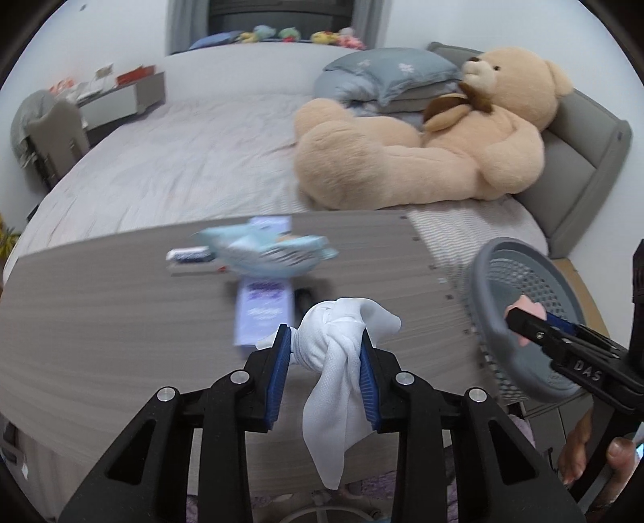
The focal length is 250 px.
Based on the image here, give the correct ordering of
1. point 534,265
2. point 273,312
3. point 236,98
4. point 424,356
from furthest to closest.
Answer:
point 236,98 → point 534,265 → point 424,356 → point 273,312

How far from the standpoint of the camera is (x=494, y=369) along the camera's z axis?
0.676 feet

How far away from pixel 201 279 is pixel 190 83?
169.1 centimetres

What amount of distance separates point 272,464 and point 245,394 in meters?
0.129

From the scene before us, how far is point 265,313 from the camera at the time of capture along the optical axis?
19.3 centimetres

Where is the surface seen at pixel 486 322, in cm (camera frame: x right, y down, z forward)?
(17.9, 5.8, 22.2)

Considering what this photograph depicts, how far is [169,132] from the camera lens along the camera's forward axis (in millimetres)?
779

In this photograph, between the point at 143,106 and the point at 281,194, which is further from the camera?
the point at 143,106

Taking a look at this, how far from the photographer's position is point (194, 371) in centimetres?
18.0

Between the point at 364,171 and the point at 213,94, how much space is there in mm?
1527

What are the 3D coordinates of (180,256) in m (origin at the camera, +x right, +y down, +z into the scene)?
(-0.155, -0.015, 0.238)

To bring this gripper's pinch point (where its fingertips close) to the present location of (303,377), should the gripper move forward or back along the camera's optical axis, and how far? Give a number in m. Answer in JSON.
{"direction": "forward", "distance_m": 0.062}

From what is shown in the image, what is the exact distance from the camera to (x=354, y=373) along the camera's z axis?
0.107 m

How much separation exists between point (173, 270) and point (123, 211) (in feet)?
1.290

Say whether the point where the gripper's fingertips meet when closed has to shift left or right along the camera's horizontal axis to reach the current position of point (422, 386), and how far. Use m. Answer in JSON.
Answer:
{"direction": "right", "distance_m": 0.033}

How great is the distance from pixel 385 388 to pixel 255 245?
5.13 inches

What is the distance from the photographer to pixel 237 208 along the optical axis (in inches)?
18.75

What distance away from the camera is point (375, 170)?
15.79 inches

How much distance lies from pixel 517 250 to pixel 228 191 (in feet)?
1.950

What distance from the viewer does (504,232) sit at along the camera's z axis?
0.579 m

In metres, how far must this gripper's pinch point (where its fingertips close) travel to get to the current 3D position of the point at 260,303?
0.084

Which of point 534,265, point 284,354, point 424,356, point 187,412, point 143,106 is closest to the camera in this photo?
point 187,412

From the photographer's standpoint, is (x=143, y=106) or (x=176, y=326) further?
(x=143, y=106)

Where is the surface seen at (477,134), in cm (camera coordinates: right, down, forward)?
(47.3, -41.0, 55.9)

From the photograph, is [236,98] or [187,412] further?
[236,98]

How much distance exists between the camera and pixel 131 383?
0.157 metres

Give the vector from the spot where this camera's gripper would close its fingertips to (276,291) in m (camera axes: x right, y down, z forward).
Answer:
(-0.039, -0.016, 0.077)
